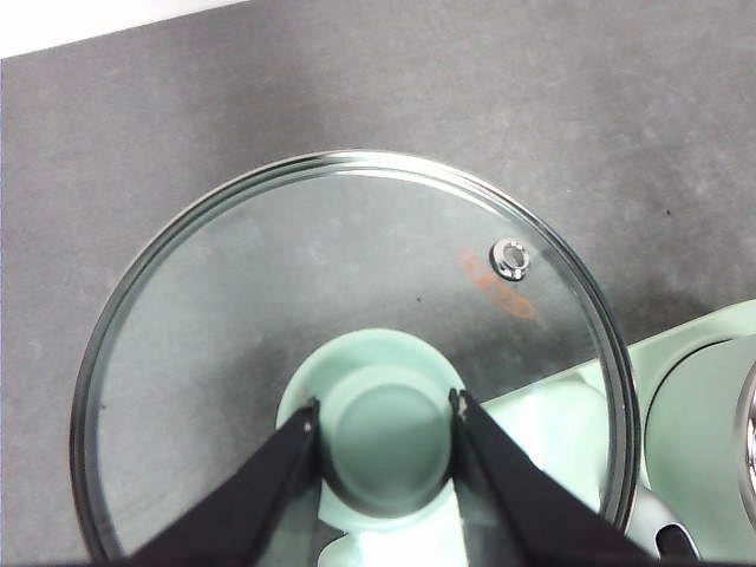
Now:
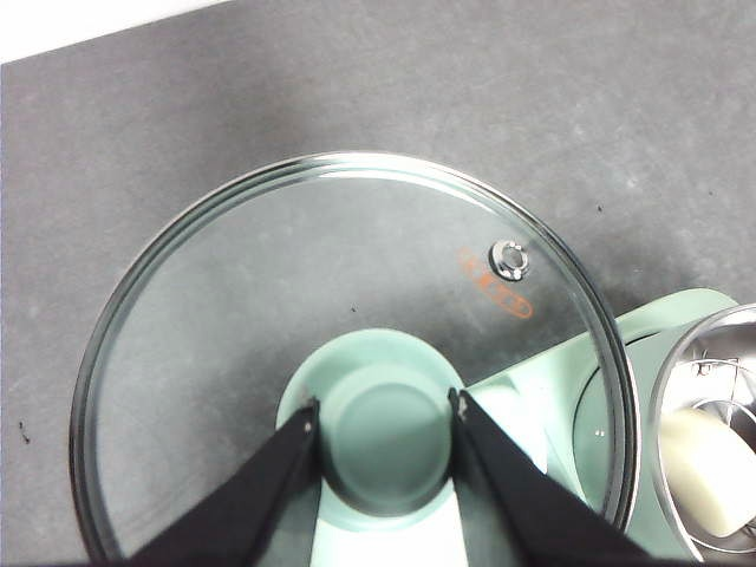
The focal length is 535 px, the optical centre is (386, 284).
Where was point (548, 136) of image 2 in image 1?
[619, 137]
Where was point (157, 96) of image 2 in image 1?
[236, 78]
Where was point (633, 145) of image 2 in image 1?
[704, 151]
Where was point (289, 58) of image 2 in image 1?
[365, 46]
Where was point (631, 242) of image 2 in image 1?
[698, 248]
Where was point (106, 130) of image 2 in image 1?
[186, 109]
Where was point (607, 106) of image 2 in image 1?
[679, 110]
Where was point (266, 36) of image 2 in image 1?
[343, 23]
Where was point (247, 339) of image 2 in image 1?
[315, 321]
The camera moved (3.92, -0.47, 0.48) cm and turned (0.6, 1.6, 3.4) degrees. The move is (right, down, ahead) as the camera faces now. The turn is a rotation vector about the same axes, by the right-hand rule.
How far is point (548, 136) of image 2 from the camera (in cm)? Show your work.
In image 1: (619, 137)
Lens distortion: small
Without the rotation = (619, 137) rotated by (-0.6, -1.6, -3.4) degrees = (592, 132)
Disparity in x = 592 - 548 = 44 px
Pixels from centre = 592 - 386 = 206 px
Depth = (focal length * move right - pixels from centre * move ahead) / disparity = (535 * 3.92 - 206 * 0.48) / 44 = (2097.2 - 98.88) / 44 = 1998.32 / 44 = 45.4 cm
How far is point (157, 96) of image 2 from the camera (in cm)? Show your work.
In image 1: (236, 78)
Lens distortion: small
Without the rotation = (236, 78) rotated by (-0.6, -1.6, -3.4) degrees = (208, 92)
Disparity in x = 208 - 157 = 51 px
Pixels from centre = 208 - 386 = -178 px
Depth = (focal length * move right - pixels from centre * move ahead) / disparity = (535 * 3.92 - (-178) * 0.48) / 51 = (2097.2 - (-85.44)) / 51 = 2182.64 / 51 = 42.8 cm
